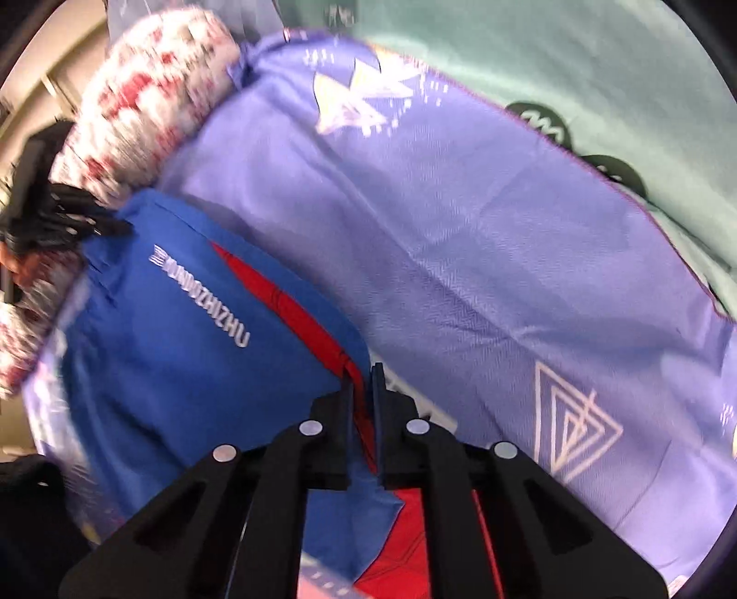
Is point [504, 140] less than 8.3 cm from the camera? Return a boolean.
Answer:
false
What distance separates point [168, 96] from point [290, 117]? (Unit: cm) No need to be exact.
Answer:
17 cm
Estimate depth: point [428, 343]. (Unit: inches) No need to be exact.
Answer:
6 in
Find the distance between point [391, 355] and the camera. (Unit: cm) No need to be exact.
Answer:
15 cm
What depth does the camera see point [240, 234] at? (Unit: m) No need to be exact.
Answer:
0.20 m
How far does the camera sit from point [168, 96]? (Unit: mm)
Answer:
197 mm
